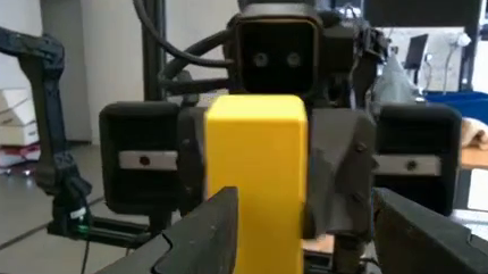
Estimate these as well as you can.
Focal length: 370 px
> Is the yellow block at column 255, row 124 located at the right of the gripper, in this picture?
no
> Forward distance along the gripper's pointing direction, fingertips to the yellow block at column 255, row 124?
Roughly 1.3 cm ahead of the tips.
